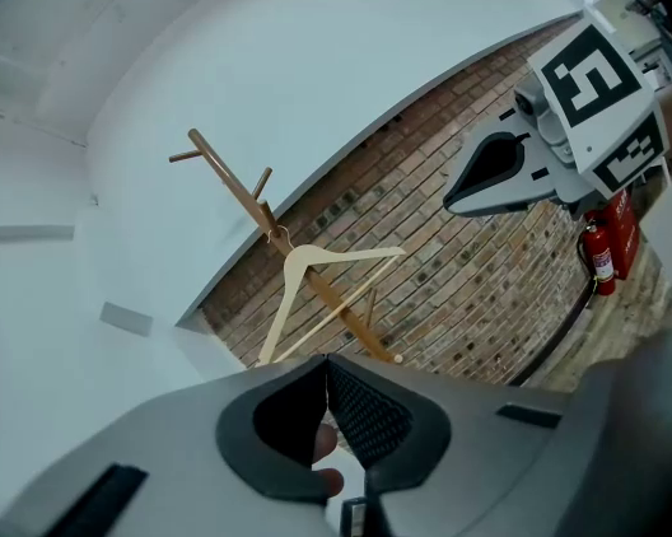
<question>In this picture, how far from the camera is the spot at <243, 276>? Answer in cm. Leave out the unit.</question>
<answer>75.3</answer>
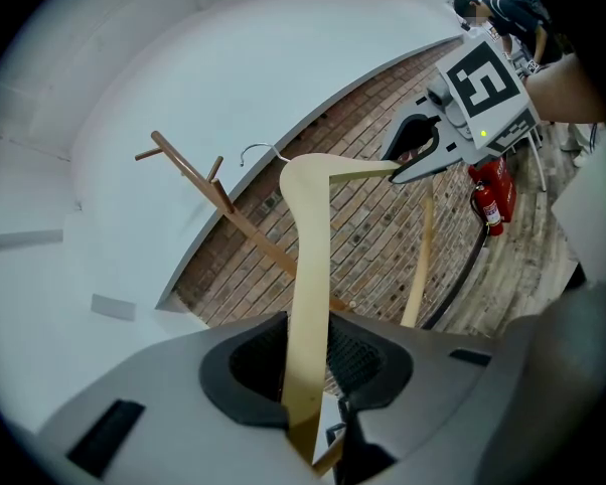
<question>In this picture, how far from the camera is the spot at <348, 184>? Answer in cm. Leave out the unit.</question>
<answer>66.1</answer>
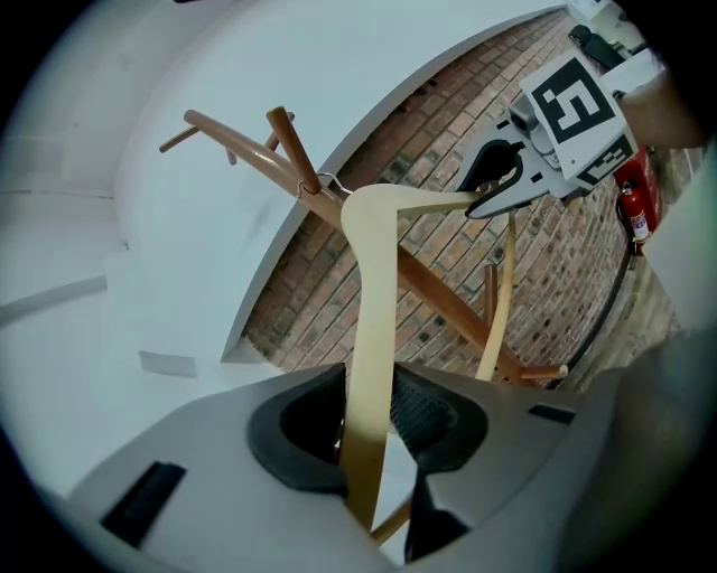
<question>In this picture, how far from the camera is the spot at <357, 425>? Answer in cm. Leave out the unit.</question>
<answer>6.7</answer>
